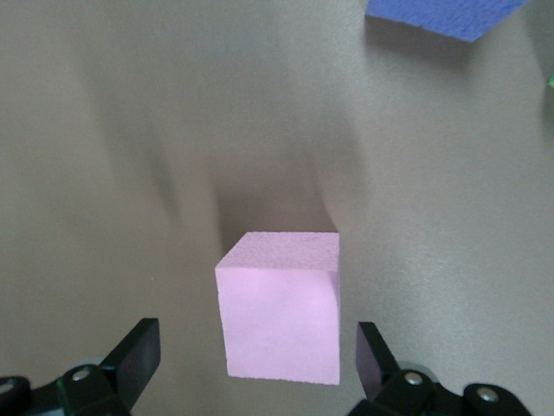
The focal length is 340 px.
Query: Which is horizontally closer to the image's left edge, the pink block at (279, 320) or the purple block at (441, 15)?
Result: The pink block
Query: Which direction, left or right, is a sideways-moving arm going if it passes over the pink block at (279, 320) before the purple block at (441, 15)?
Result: Right
